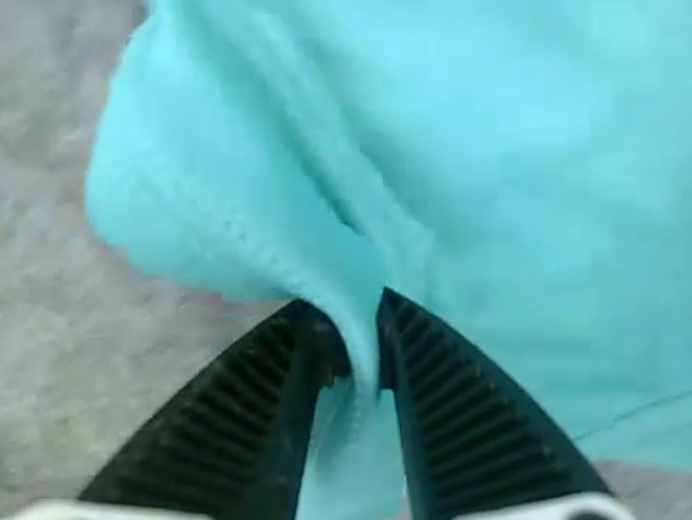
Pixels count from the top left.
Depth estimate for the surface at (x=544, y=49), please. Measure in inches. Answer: about 5.7 in
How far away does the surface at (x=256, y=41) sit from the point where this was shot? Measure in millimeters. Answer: about 142 mm
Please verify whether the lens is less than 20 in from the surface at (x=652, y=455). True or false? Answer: true
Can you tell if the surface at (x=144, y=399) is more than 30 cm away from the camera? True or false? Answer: false
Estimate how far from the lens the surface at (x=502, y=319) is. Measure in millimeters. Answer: about 174 mm
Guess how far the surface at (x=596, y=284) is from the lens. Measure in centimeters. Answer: about 17.0 cm
